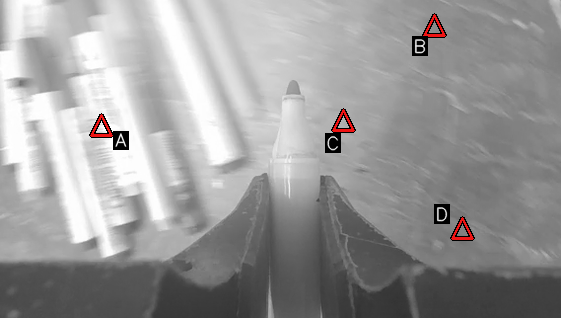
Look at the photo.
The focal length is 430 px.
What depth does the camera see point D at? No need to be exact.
About 20 centimetres.
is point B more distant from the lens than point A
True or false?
False.
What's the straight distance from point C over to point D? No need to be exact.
About 8 centimetres.
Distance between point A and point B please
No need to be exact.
About 18 centimetres.
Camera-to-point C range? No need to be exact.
About 21 centimetres.
